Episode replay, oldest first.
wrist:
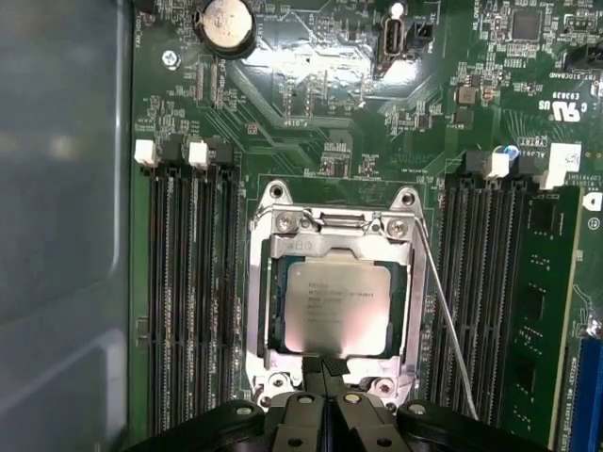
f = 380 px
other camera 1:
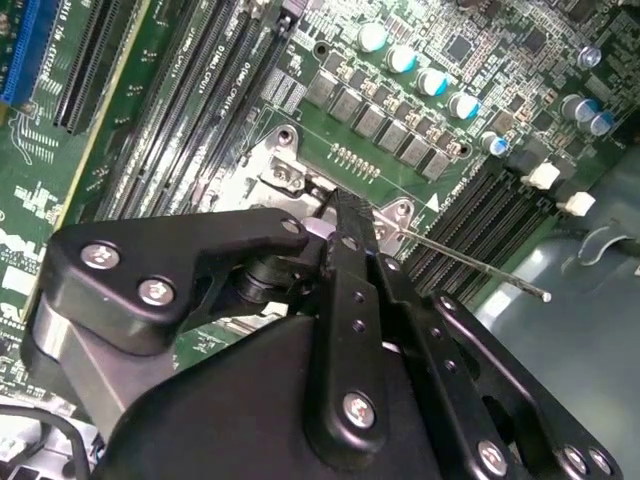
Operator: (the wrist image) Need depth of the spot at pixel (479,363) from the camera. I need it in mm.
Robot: Around 165 millimeters.
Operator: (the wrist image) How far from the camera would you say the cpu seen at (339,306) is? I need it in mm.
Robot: Around 156 millimeters.
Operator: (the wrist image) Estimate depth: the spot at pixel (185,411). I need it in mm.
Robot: Around 168 millimeters.
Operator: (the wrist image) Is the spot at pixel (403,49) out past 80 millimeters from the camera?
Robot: Yes.
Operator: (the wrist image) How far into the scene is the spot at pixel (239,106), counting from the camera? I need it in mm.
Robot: Around 157 millimeters.
